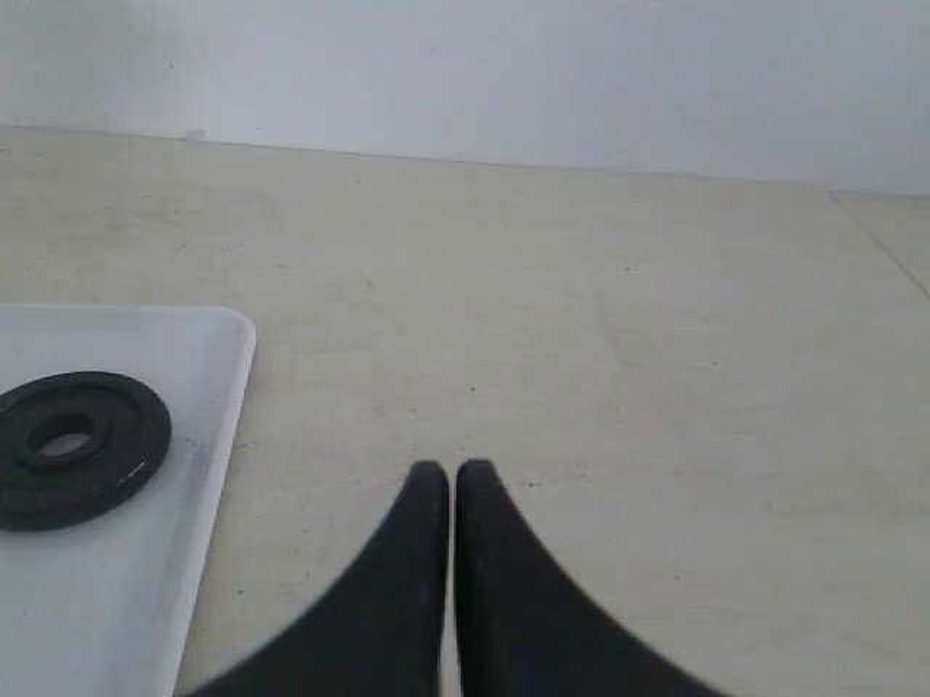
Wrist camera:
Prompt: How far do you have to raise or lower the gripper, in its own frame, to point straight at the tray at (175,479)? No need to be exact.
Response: 12 cm down

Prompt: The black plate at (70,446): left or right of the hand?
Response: Left

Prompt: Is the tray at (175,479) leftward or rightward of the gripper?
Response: Left

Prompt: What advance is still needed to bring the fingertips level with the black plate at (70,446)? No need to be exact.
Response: 20 cm

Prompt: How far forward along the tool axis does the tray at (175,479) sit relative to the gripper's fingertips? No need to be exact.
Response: 19 cm

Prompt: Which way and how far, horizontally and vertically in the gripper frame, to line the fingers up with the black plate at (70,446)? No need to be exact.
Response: 18 cm to the left; 11 cm down

